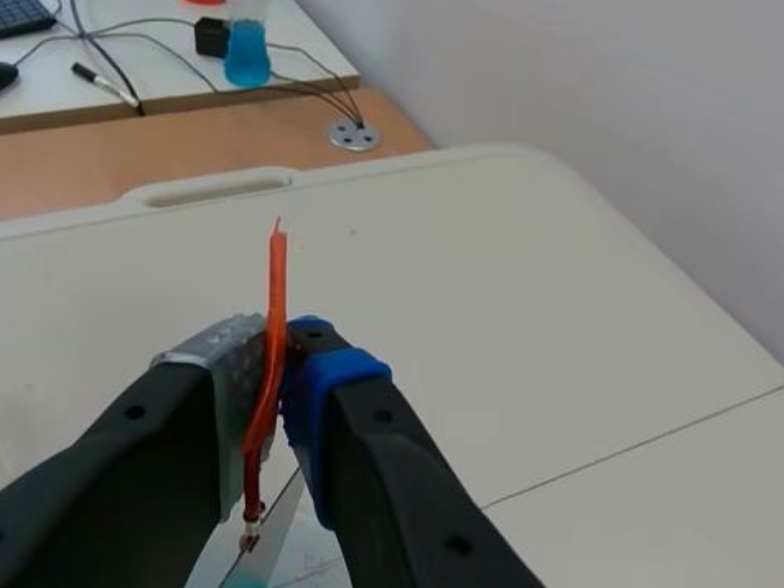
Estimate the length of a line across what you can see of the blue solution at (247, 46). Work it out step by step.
Real size ≈ 8.7 cm
Endpoints: (247, 20), (247, 86)
Size in the image = 86 - 20 = 66 px
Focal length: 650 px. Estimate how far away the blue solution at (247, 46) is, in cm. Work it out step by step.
Depth = focal length * real size / size in the image = 650 * 8.7 / 66 = 85.7 cm
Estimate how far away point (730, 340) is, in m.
0.393
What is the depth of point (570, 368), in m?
0.367
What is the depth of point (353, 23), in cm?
100.9
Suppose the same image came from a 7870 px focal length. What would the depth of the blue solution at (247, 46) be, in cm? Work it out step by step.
Depth = focal length * real size / size in the image = 7870 * 8.7 / 66 = 1037.4 cm
